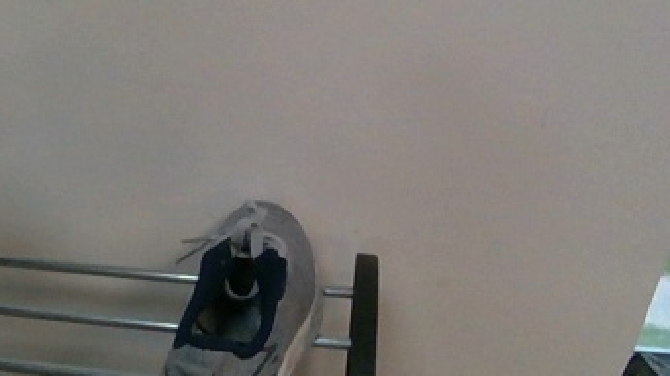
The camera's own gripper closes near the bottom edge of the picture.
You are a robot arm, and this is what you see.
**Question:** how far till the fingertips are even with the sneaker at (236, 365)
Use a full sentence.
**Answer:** Looking down the gripper's axis, the fingertips are behind the sneaker at (236, 365) by 25.7 cm.

